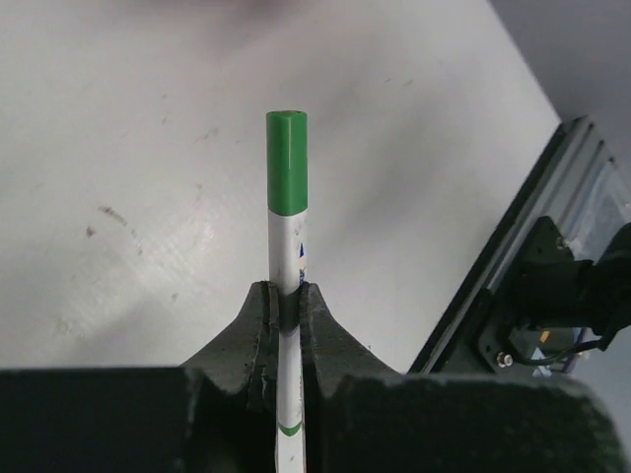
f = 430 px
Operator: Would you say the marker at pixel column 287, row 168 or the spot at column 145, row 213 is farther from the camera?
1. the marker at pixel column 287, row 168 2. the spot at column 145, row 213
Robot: 2
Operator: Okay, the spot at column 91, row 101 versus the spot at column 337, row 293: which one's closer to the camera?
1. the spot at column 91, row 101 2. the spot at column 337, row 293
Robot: 1
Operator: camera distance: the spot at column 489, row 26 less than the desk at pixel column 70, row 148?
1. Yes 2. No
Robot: 2
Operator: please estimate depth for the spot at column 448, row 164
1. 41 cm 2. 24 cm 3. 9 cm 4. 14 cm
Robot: 1
